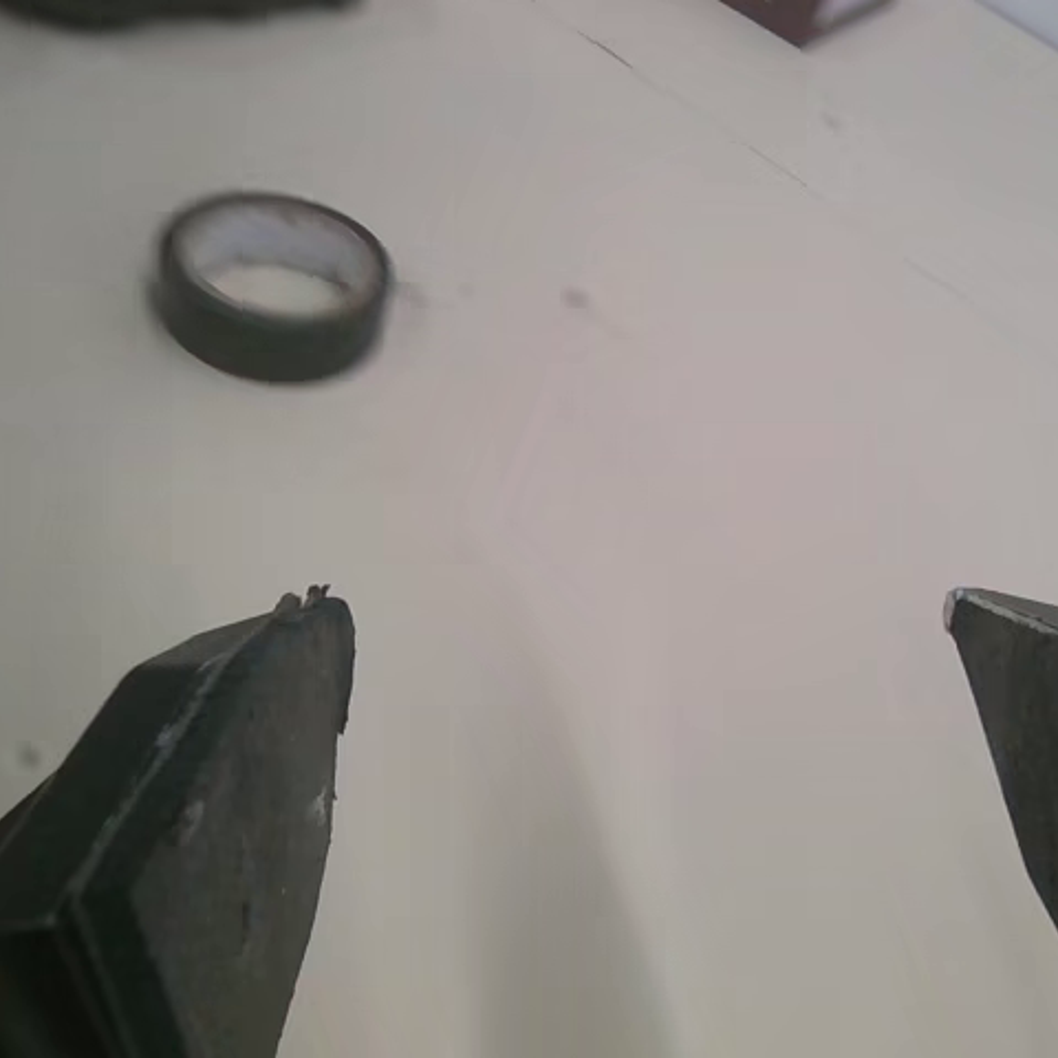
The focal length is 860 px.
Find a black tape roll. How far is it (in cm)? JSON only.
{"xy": [230, 241], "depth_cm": 20.1}
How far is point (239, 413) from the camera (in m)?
0.18
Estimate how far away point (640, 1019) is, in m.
0.13
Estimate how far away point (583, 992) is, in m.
0.13
